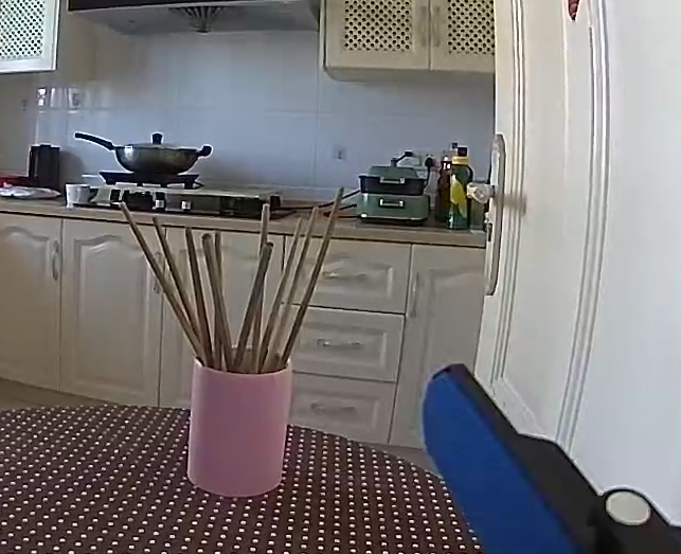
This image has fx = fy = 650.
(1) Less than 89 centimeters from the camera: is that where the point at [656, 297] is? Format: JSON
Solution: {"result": true}
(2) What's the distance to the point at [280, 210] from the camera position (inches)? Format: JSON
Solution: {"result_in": 91.8}
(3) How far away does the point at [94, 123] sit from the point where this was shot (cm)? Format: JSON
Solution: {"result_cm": 252.0}
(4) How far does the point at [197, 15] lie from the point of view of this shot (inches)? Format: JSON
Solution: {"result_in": 84.6}
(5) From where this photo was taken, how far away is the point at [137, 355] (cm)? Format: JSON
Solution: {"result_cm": 213.7}
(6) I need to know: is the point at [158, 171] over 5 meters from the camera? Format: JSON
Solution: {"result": false}
